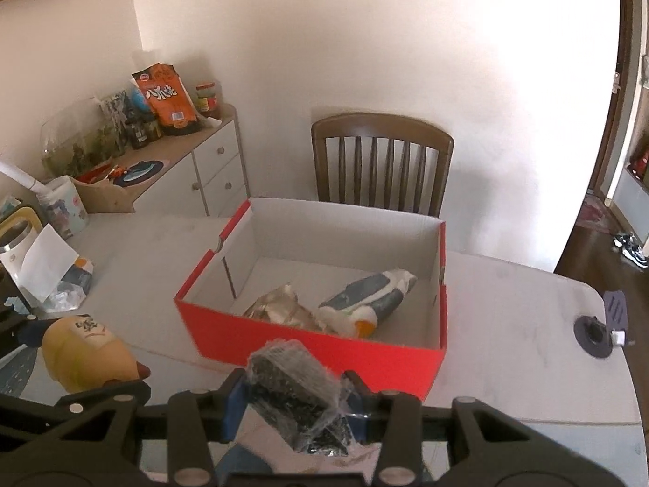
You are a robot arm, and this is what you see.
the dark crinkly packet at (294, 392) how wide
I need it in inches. Approx. 1.1 inches
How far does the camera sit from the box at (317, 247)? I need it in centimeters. Approx. 51.5 centimeters
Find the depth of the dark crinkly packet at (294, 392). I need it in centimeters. Approx. 11.7 centimeters
